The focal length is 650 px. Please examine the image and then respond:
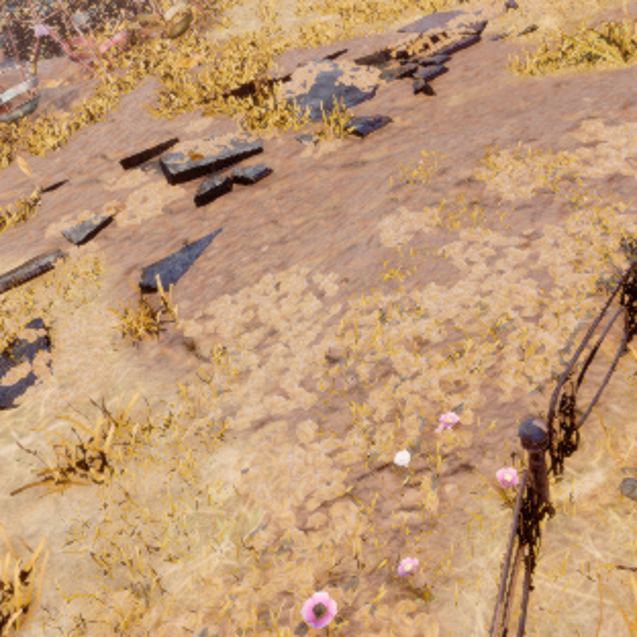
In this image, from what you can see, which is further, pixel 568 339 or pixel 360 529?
pixel 568 339

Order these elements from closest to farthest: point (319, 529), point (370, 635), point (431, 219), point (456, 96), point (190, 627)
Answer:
point (370, 635)
point (190, 627)
point (319, 529)
point (431, 219)
point (456, 96)

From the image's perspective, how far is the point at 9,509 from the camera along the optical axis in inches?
232

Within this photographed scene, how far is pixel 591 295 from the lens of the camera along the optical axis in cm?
537

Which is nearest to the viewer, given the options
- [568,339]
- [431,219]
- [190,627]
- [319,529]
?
[190,627]

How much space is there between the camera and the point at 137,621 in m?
4.34

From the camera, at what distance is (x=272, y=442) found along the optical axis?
508 cm

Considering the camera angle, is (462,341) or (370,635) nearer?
(370,635)

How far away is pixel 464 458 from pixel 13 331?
5783 millimetres

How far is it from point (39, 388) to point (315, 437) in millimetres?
3442

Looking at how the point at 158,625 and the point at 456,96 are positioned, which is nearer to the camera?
the point at 158,625

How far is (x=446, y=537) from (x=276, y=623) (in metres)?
1.08

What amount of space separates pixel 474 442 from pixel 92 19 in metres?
29.0

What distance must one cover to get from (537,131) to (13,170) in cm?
1029

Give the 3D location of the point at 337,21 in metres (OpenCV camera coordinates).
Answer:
(0.53, -8.08, 16.75)

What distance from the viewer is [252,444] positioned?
5.12 meters

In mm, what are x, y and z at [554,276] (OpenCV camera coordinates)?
(2068, -382, 5570)

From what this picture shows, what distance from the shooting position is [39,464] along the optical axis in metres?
6.22

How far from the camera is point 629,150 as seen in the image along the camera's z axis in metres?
7.00

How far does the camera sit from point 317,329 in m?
6.07

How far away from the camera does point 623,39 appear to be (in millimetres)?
9698

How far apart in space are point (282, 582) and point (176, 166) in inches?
313

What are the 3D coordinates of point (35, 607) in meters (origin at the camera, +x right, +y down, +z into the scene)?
(-1.86, 1.88, 4.85)
